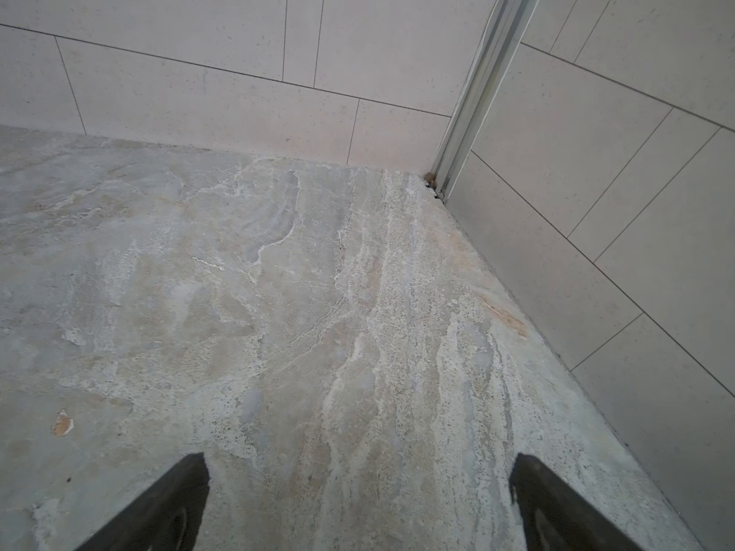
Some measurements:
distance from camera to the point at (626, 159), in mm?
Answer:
About 275 millimetres.
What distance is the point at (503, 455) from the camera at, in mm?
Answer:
About 200 millimetres.
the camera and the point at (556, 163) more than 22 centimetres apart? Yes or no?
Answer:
Yes.
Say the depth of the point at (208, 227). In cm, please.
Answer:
About 29 centimetres.
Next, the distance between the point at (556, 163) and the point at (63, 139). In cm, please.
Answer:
About 53 centimetres.
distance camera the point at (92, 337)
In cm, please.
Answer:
About 19 centimetres.
